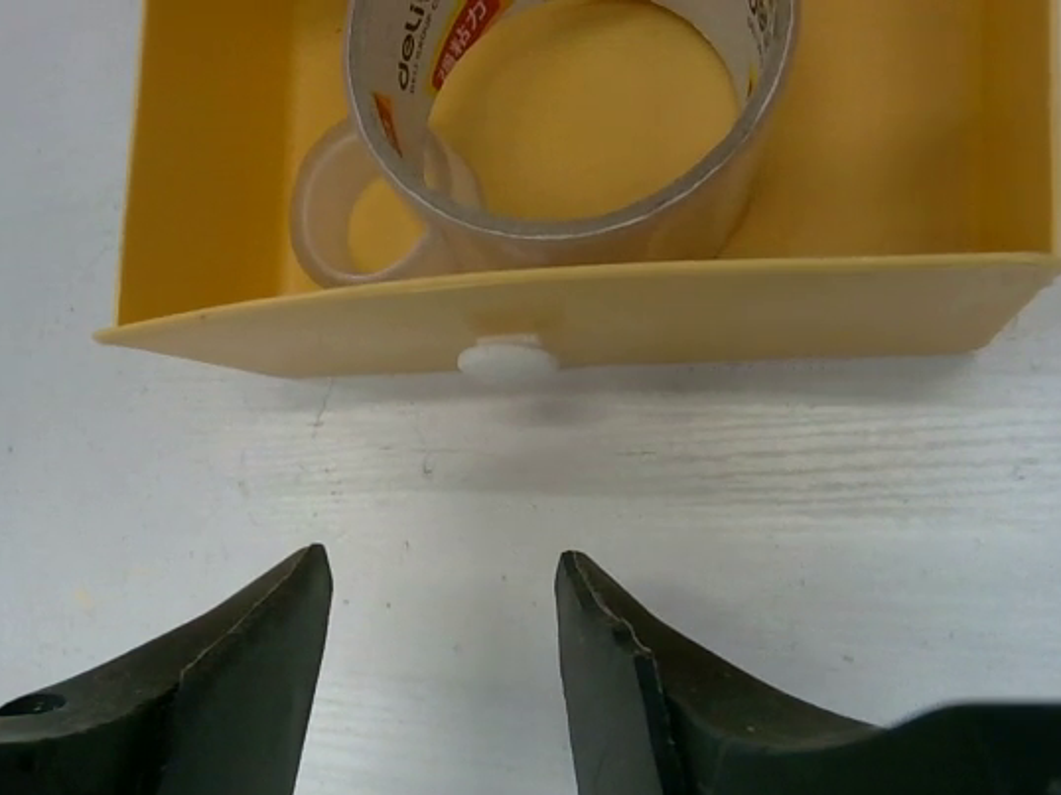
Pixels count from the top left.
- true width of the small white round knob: 1.1 centimetres.
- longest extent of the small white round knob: 2.0 centimetres.
